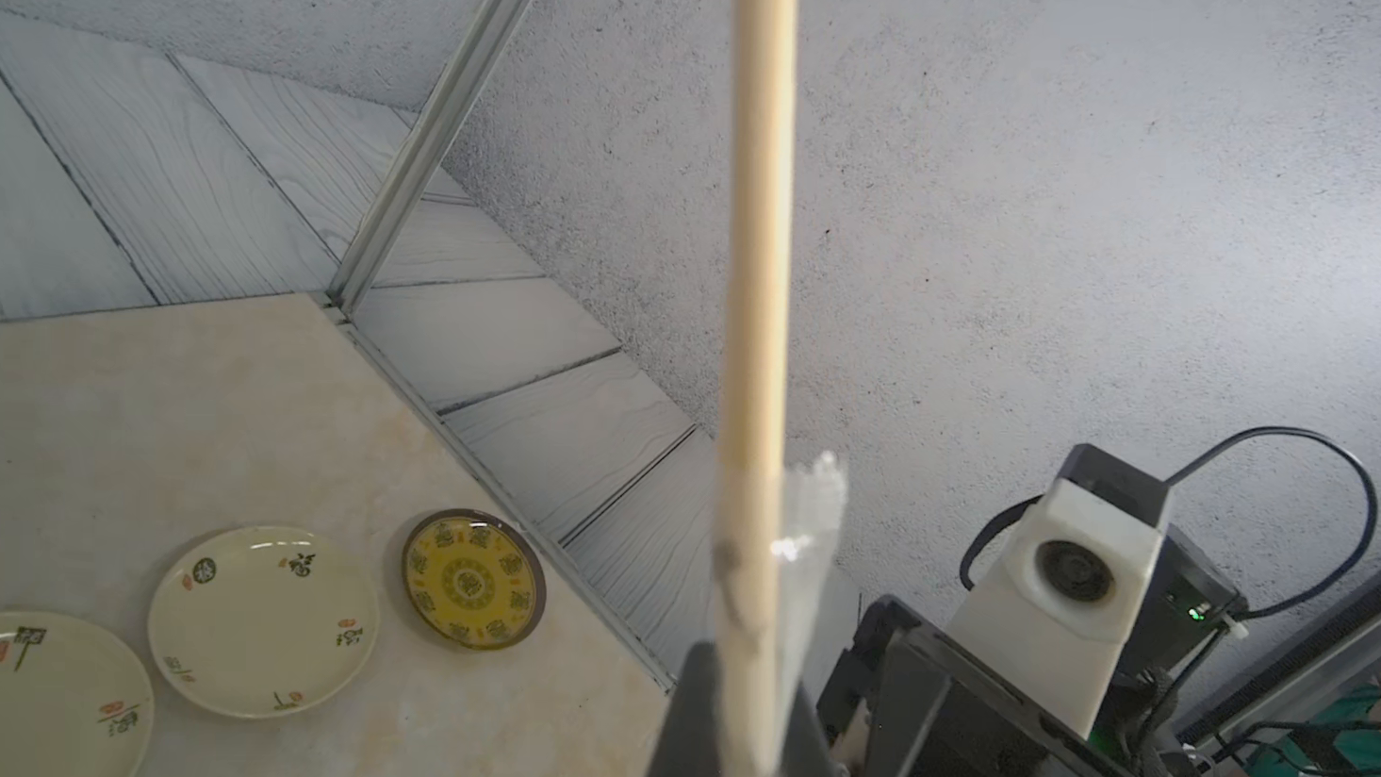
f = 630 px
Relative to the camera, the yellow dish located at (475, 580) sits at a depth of 0.63 m.
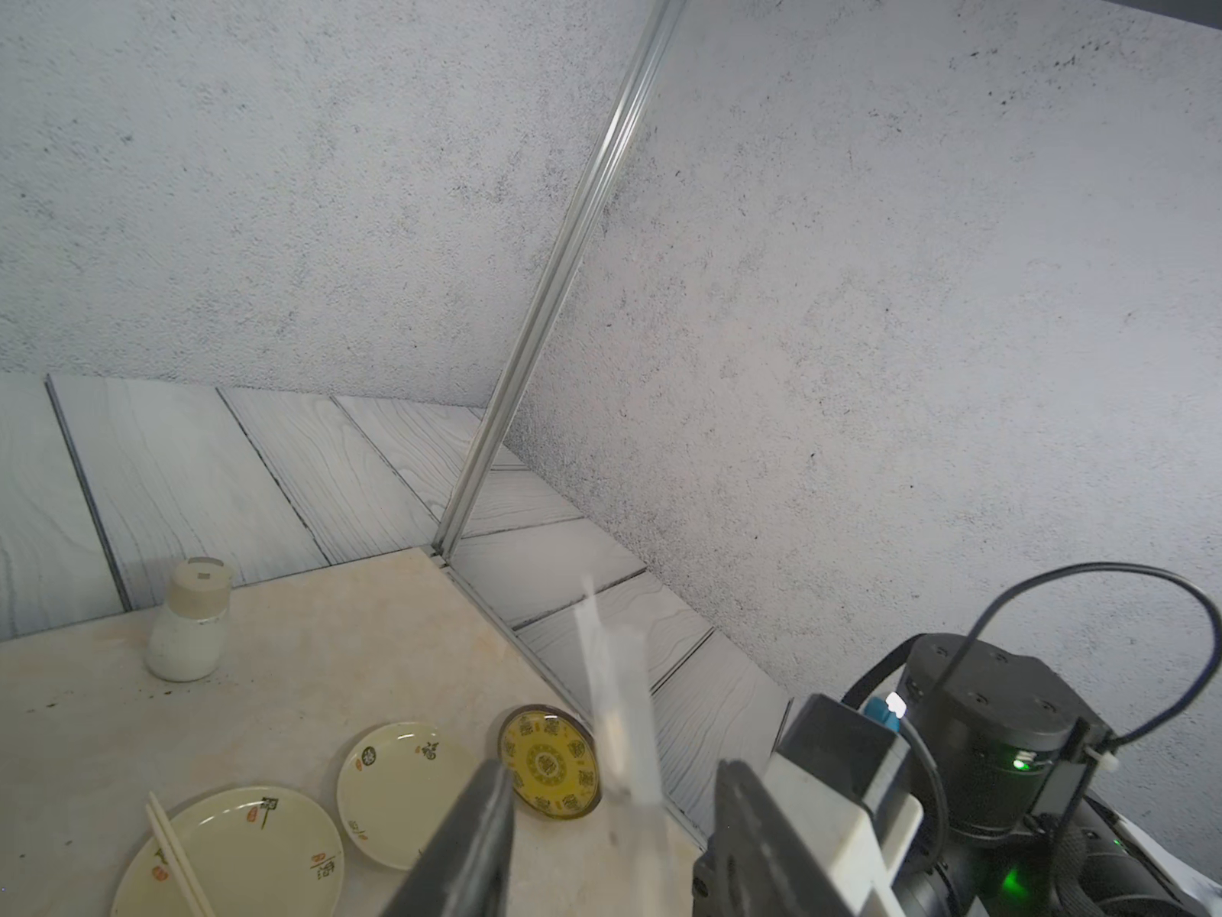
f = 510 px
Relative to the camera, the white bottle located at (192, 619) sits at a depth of 0.49 m.
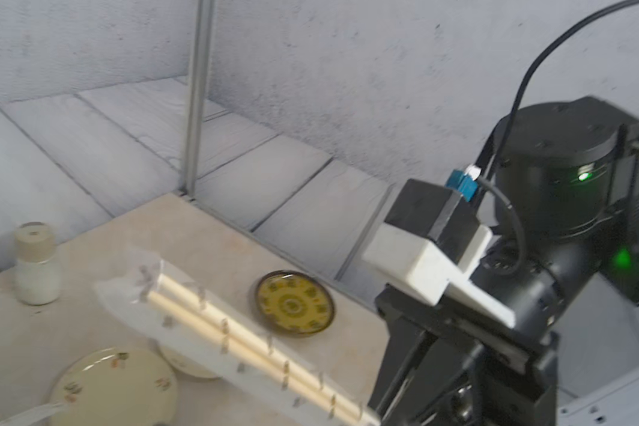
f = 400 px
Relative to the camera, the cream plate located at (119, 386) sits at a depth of 0.53 m.
